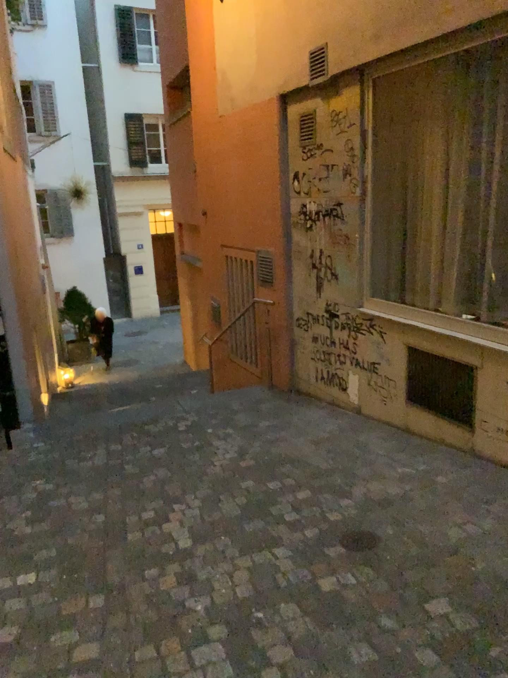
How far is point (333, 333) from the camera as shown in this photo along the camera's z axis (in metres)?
4.55

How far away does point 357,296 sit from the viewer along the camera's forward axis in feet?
14.0

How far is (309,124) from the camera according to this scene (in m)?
4.43

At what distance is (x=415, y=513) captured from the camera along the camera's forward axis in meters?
2.73

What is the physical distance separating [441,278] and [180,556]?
2.41 meters

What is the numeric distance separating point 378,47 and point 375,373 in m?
2.17

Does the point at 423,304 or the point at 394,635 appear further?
the point at 423,304

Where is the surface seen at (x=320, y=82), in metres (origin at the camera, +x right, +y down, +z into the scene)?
(0.49, -1.83, 4.14)

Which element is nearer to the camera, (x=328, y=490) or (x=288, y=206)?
(x=328, y=490)

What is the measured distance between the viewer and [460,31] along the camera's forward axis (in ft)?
9.90

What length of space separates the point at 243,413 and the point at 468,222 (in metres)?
2.31

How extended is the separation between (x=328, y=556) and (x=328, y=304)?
244 cm

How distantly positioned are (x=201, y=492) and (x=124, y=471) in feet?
2.21

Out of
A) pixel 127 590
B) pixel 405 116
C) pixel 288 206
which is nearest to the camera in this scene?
pixel 127 590

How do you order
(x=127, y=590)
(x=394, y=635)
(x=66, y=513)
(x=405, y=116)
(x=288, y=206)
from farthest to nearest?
(x=288, y=206) → (x=405, y=116) → (x=66, y=513) → (x=127, y=590) → (x=394, y=635)

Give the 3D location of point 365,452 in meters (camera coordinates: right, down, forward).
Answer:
(0.71, 0.77, 3.59)

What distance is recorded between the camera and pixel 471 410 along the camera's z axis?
3.30m

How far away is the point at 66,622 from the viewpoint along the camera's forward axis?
2.17 m

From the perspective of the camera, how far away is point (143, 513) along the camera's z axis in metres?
3.03

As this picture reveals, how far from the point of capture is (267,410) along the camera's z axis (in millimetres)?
4750

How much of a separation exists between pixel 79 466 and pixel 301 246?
2.48m

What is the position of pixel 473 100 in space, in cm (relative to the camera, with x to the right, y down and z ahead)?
(130, -136, 332)

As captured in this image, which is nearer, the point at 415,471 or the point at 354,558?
the point at 354,558
